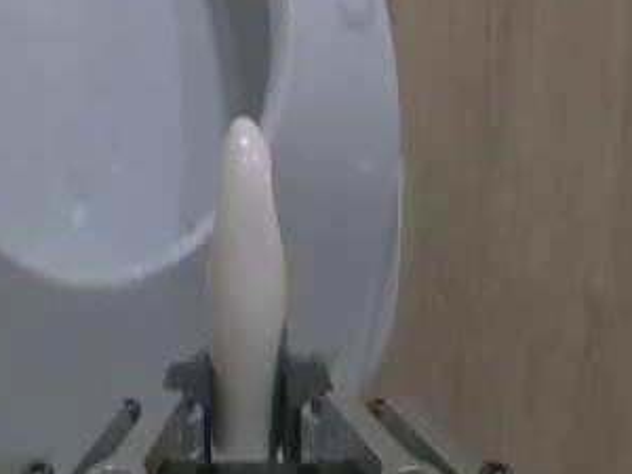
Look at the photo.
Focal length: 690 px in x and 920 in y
**Question:** Tell me which of pixel <601, 272> and pixel <43, 15> is more distant from the lens.
**Answer:** pixel <601, 272>

**Question:** Is pixel <55, 127> nearer than 700 mm to the camera or not?
**Answer:** yes

**Question:** please estimate depth for pixel <32, 287>
**Answer:** 263 mm

**Question:** Which sits in front relative to the camera, pixel <277, 81> or pixel <188, 418>?
**Answer:** pixel <188, 418>

**Question:** depth from camera for pixel <426, 468>
**Answer:** 134 mm

**Question:** Could you tell me how far apart pixel <32, 287> and pixel <43, 15> really are?
**Answer:** 138 mm

